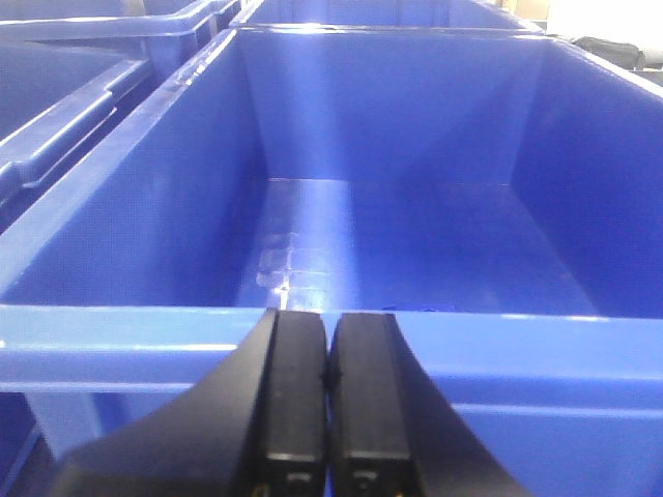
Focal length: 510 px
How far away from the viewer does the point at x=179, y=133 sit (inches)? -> I'd say 12.8in.
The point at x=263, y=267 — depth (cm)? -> The camera is 44.6cm from the point at x=263, y=267.
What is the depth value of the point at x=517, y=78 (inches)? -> The depth is 21.4in.
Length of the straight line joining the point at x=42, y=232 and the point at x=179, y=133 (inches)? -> I get 6.1in.
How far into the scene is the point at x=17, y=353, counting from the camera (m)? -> I'd say 0.126m.
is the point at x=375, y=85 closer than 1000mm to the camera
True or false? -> True
